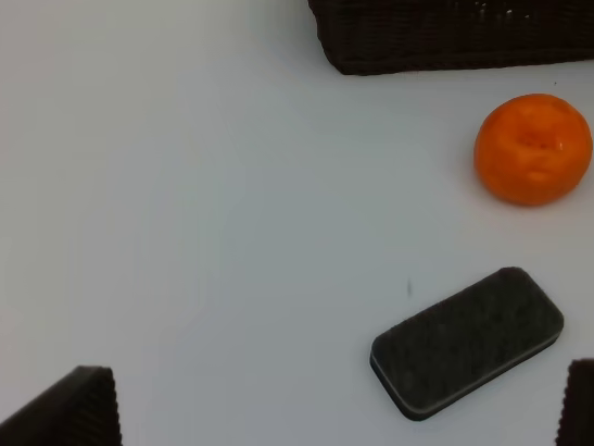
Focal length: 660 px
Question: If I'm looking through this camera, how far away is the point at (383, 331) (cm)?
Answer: 40 centimetres

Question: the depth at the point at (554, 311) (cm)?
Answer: 39 centimetres

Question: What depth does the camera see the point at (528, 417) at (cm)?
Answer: 37 centimetres

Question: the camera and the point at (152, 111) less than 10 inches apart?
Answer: no

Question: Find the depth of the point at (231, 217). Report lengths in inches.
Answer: 18 inches

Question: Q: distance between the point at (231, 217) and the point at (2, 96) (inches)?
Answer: 8 inches

